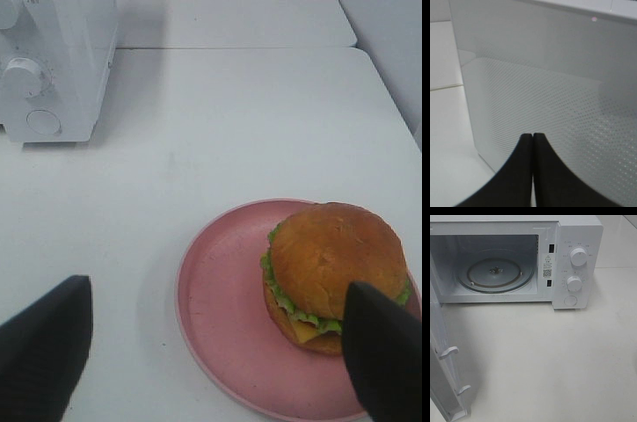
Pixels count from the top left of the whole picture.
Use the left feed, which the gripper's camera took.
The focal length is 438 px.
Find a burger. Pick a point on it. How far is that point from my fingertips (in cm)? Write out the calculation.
Where the fingertips would meet: pixel (223, 309), depth: about 12.0 cm
Burger: pixel (336, 272), depth: about 31.0 cm
Forward = object depth - fingertip depth = 31.0 - 12.0 = 19.0 cm
Right of the fingertips: about 8.0 cm
Down from the fingertips: about 2.3 cm
Total distance = sqrt(forward^2 + right^2 + down^2) = sqrt(19.0^2 + 8.0^2 + 2.3^2) = 20.7 cm
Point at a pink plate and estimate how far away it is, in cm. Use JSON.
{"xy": [222, 316], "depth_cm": 38.0}
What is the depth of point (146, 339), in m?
0.37
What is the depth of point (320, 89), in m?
0.63
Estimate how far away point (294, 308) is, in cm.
32.9
